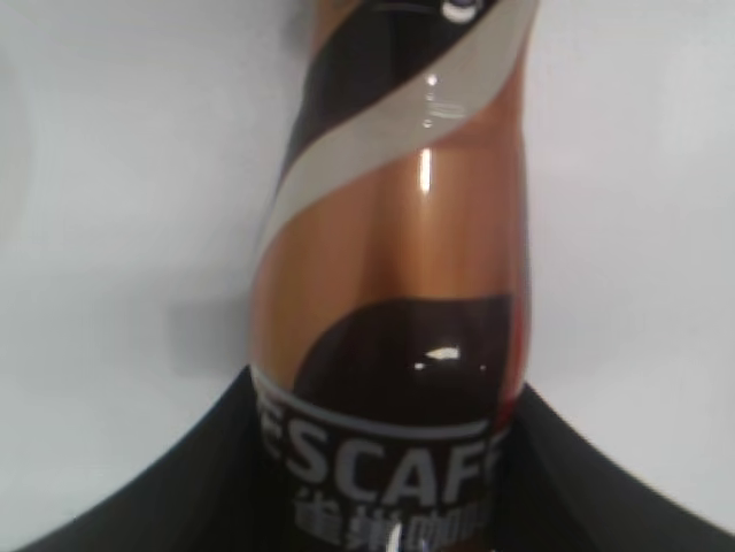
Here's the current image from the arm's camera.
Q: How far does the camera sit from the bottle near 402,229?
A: 7.8 cm
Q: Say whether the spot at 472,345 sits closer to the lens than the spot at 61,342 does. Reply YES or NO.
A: YES
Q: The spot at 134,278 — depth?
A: 13.3 cm
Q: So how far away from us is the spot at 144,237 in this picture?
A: 12.9 cm
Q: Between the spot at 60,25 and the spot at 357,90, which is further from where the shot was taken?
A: the spot at 60,25
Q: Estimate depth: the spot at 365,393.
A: 7.9 cm
